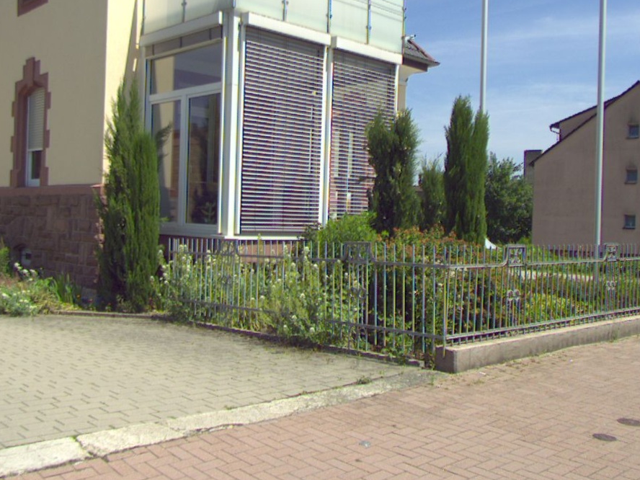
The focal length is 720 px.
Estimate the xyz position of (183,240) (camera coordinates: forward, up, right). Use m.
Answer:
(11.64, -0.01, -2.26)

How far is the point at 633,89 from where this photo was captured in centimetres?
4724

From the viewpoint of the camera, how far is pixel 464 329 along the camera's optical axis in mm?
8045

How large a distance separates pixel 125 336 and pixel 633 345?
5.96 m

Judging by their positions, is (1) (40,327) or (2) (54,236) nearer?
(1) (40,327)

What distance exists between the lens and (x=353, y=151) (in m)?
13.1

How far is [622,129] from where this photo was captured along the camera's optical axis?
4774 centimetres

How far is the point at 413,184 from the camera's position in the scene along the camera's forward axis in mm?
10090

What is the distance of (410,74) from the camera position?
19.9 meters

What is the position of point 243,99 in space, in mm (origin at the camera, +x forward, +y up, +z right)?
(11017, 2094, -1196)

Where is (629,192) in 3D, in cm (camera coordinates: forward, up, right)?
(4751, 291, 1927)

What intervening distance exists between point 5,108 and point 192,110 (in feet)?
19.9

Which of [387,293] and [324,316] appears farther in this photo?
[387,293]

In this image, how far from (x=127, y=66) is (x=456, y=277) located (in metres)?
7.81

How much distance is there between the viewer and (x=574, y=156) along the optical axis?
4980 cm

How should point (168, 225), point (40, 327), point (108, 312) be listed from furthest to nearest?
1. point (168, 225)
2. point (108, 312)
3. point (40, 327)

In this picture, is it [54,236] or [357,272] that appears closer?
[357,272]

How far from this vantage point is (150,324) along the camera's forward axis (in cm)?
959

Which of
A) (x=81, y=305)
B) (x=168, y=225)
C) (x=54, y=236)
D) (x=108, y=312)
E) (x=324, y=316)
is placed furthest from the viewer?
(x=54, y=236)

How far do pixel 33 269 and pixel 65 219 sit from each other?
3.56 ft

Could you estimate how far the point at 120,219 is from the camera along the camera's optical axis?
11.2 metres

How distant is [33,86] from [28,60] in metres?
0.53

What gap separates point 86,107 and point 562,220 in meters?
42.8
